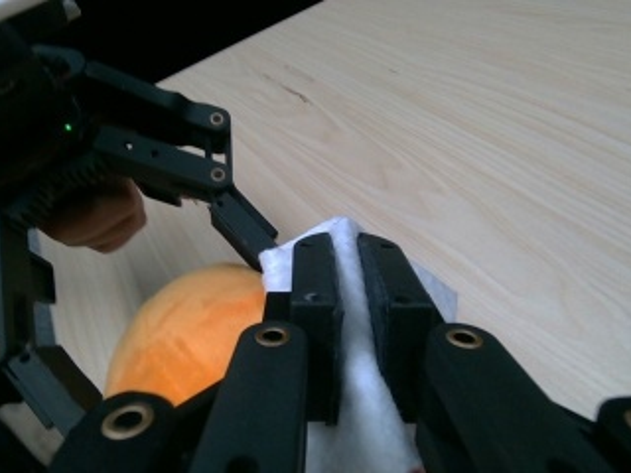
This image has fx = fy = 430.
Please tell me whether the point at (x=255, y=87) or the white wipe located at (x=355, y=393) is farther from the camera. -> The point at (x=255, y=87)
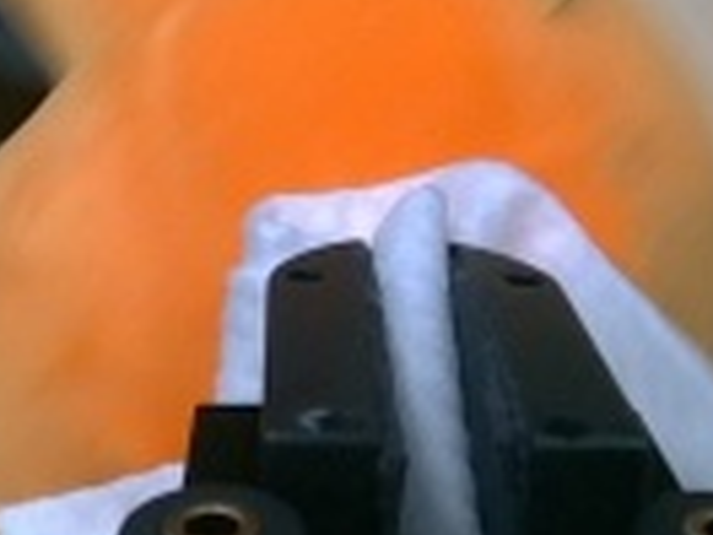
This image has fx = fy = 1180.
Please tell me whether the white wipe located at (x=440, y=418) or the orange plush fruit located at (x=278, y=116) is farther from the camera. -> The orange plush fruit
